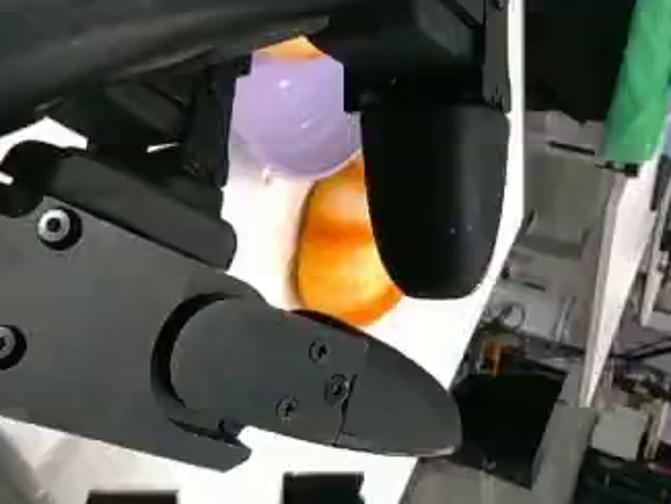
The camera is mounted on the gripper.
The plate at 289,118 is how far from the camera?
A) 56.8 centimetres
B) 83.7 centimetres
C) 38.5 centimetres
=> C) 38.5 centimetres
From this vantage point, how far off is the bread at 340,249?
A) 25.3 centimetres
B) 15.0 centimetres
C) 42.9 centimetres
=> C) 42.9 centimetres
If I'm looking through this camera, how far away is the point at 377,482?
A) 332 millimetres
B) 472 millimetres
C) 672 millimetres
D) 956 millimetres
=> C) 672 millimetres
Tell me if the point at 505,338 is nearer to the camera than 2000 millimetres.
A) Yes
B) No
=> B) No
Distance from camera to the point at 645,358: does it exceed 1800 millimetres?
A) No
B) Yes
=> B) Yes
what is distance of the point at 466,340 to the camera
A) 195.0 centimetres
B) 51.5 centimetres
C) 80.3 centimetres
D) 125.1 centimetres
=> C) 80.3 centimetres
